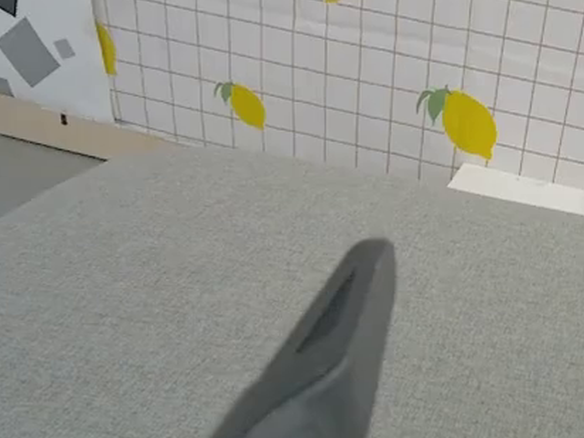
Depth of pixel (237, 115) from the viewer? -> Approximately 43.8 inches.
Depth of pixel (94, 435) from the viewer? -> Approximately 11.2 inches.
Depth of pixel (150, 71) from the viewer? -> Approximately 45.1 inches.
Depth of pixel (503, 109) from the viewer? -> Approximately 35.8 inches.
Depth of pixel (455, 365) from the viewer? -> Approximately 11.6 inches.
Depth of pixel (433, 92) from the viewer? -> Approximately 37.2 inches.
